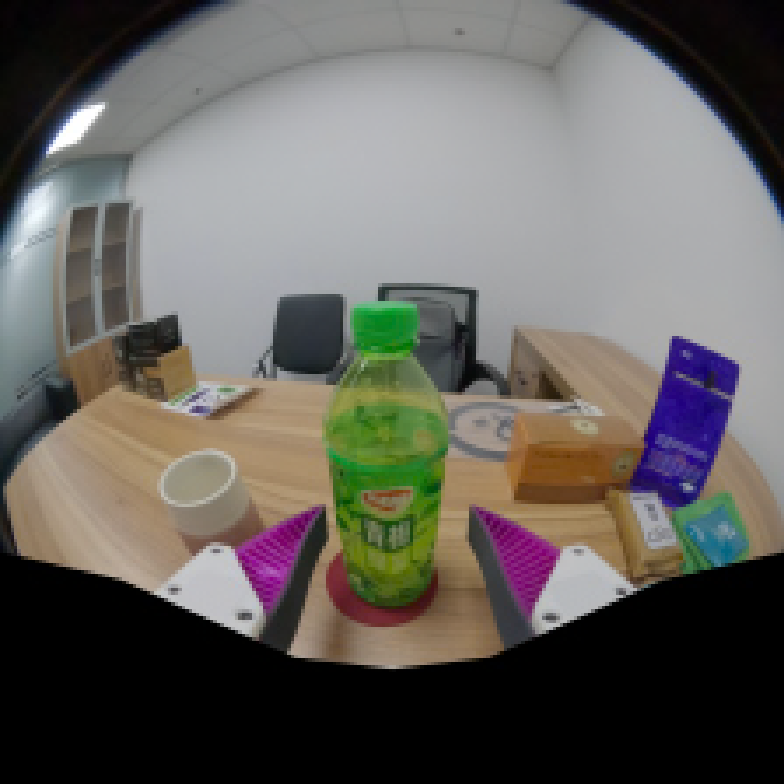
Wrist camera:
Which would be the incorrect pick if the instruction was 'take the one on the left in this view', the cup or the green plastic bottle at (386, 421)? Answer: the green plastic bottle
Once the picture is given a quarter turn to the left, is the cup positioned higher or lower than the green plastic bottle at (386, 421)? Answer: lower
